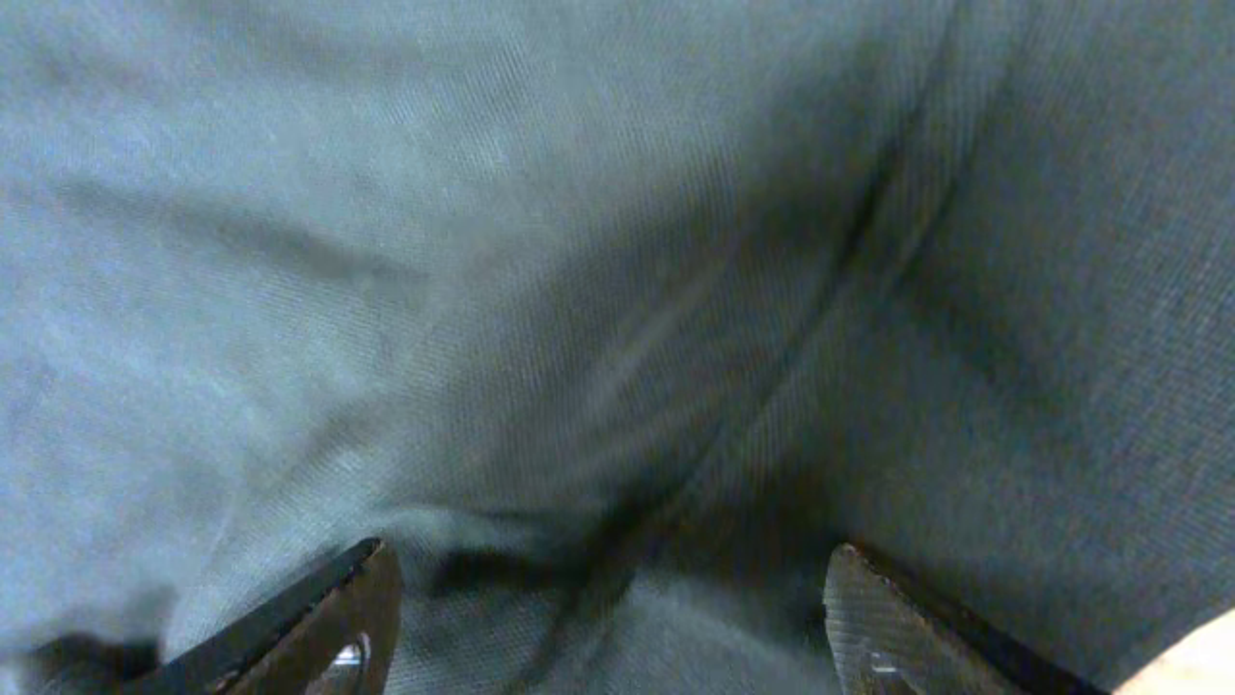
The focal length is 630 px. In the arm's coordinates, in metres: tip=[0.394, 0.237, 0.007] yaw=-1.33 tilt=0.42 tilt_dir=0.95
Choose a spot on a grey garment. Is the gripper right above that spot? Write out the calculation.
Grey garment: at (620, 298)
Going straight down, the gripper lands at: (630, 543)
Offset right in the image ~ -0.004 m
Offset up in the image ~ 0.041 m
Image right, in the arm's axes = (cos(yaw), sin(yaw)) = (cos(-1.33), sin(-1.33)) = (0.238, -0.971)
Image up, in the arm's axes = (-sin(yaw), cos(yaw)) = (0.971, 0.238)
Move = offset right * image right + offset up * image up = -0.004 * (0.238, -0.971) + 0.041 * (0.971, 0.238) = (0.039, 0.014) m
Target = tip + move = (0.394, 0.237) + (0.039, 0.014) = (0.433, 0.251) m
Distance to move = sqrt(0.039**2 + 0.014**2) = 0.041 m
Lined up (within 0.02 m)? 0.041 >= 0.02, so no
